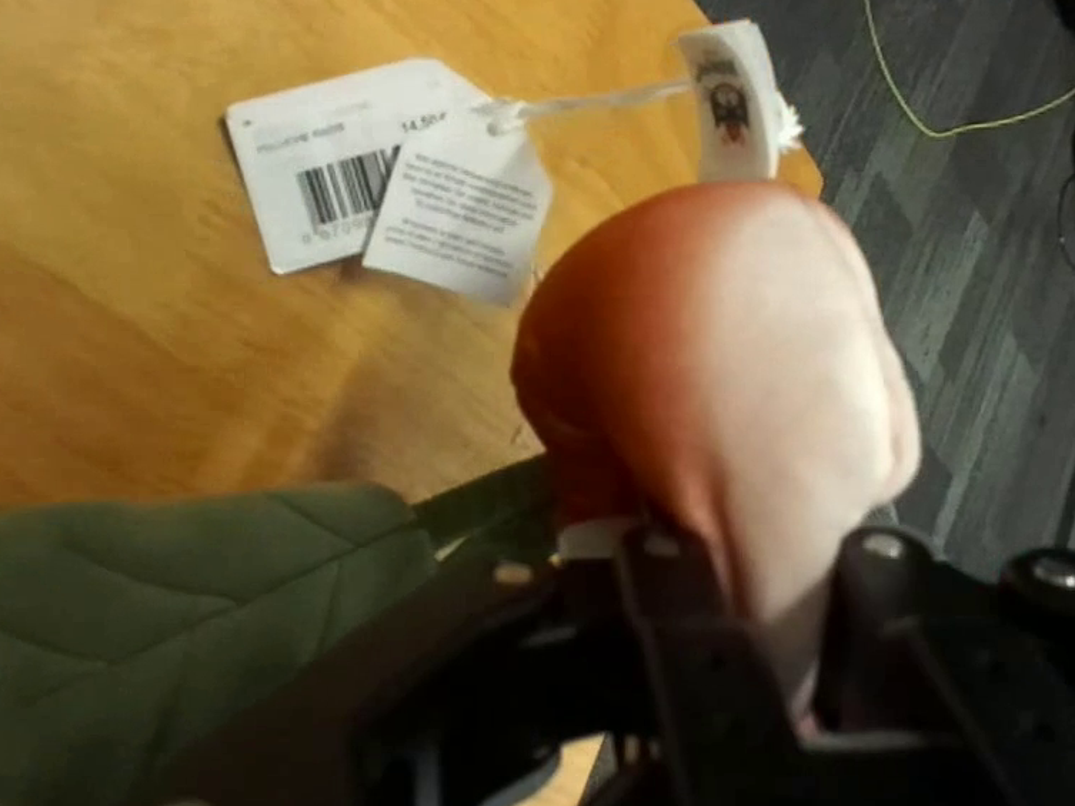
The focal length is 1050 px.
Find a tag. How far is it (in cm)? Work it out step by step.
Pixel: (464, 208)
Opposite edges: (441, 286), (488, 117)
Apparent size = √((488 - 441)² + (286 - 117)²) = 175 px
Physical size ≈ 3.8 cm
Distance from the camera = focal length · physical size / apparent size = 1050 · 3.8 / 175 = 22.8 cm
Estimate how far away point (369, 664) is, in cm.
10.5
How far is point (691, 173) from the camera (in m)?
0.27
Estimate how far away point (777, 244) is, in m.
0.14
